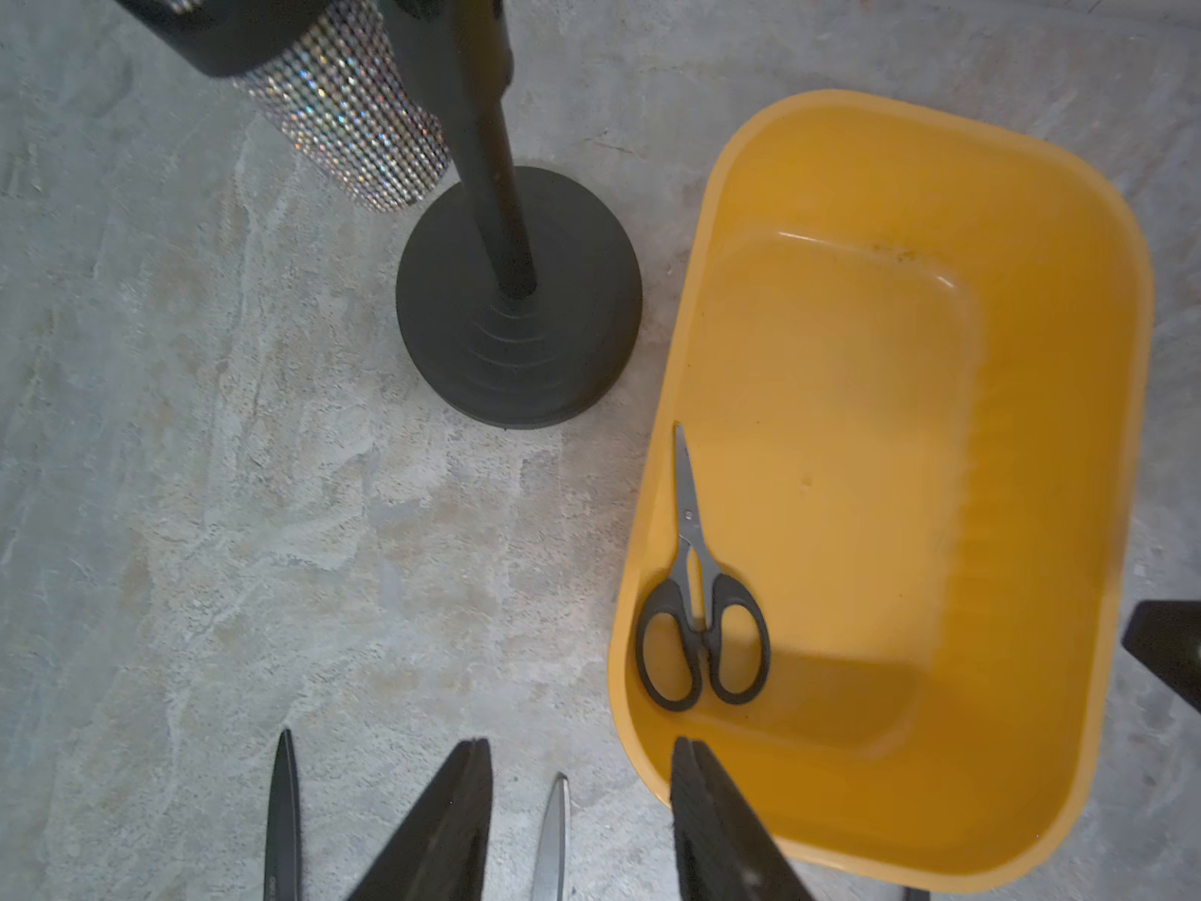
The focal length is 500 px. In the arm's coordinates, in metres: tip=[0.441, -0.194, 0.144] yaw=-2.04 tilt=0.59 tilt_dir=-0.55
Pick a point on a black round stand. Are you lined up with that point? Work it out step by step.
Black round stand: pixel (519, 313)
Where the gripper would land: (575, 619)
Gap right in the image ~ -0.025 m
Gap up in the image ~ 0.123 m
Image right, in the arm's axes = (cos(yaw), sin(yaw)) = (cos(-2.04), sin(-2.04)) = (-0.452, -0.892)
Image up, in the arm's axes = (-sin(yaw), cos(yaw)) = (0.892, -0.452)
Move = gap right * image right + gap up * image up = -0.025 * (-0.452, -0.892) + 0.123 * (0.892, -0.452) = (0.121, -0.033) m
New position = tip + move = (0.441, -0.194) + (0.121, -0.033) = (0.562, -0.227) m
Distance to move = sqrt(0.121**2 + (-0.033)**2) = 0.125 m
Lined up (within 0.02 m)? 0.125 >= 0.02, so no
